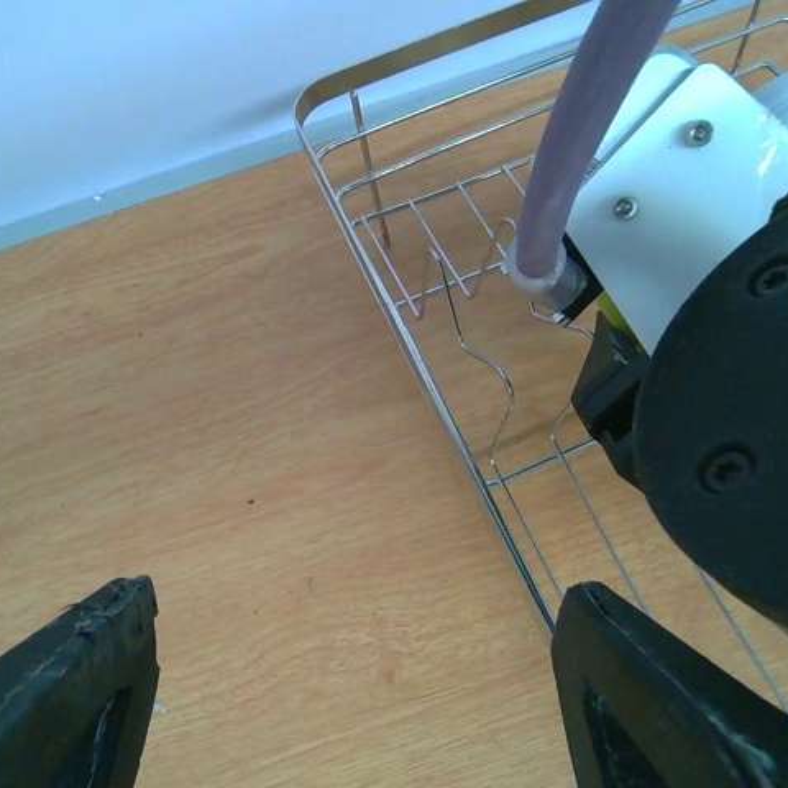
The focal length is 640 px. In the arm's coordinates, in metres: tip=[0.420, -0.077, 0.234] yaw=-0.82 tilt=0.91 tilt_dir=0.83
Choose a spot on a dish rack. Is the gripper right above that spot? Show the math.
Dish rack: at (424, 184)
Where the gripper would land: (407, 677)
Gap right in the image ≈ 0.018 m
Gap up in the image ≈ 0.289 m
Image right, in the arm's axes = (cos(yaw), sin(yaw)) = (cos(-0.82), sin(-0.82)) = (0.682, -0.731)
Image up, in the arm's axes = (-sin(yaw), cos(yaw)) = (0.731, 0.682)
Move = gap right × image right + gap up × image up = 0.018 × (0.682, -0.731) + 0.289 × (0.731, 0.682) = (0.224, 0.184) m
Goal = tip + move = (0.420, -0.077) + (0.224, 0.184) = (0.644, 0.107) m
Distance to move = √(0.224² + 0.184²) = 0.290 m
Lined up (within 0.02 m)? 0.290 ≥ 0.02, so no
